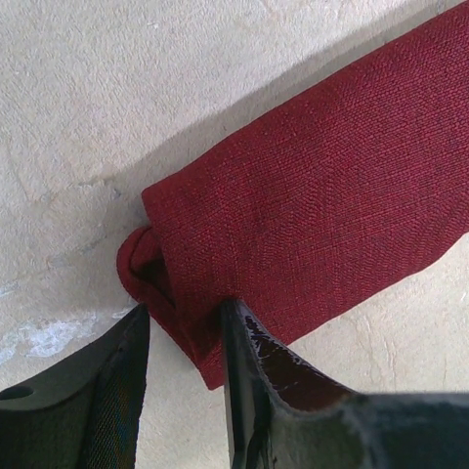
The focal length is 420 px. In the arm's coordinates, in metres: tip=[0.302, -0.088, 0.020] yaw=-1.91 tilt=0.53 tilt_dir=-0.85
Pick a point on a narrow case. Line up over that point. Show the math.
Narrow case: at (378, 156)
Where the gripper would land: (191, 309)
Error right in the picture ≈ 0.059 m
Error up in the picture ≈ 0.054 m
Picture right, in the arm's axes = (cos(yaw), sin(yaw)) = (cos(-1.91), sin(-1.91)) = (-0.333, -0.943)
Picture up, in the arm's axes = (-sin(yaw), cos(yaw)) = (0.943, -0.333)
Move = error right × picture right + error up × picture up = 0.059 × (-0.333, -0.943) + 0.054 × (0.943, -0.333) = (0.031, -0.074) m
New position = tip + move = (0.302, -0.088) + (0.031, -0.074) = (0.333, -0.162) m
Length of the move = √(0.031² + (-0.074)²) = 0.080 m
Lined up already (within 0.02 m)? 0.080 ≥ 0.02, so no
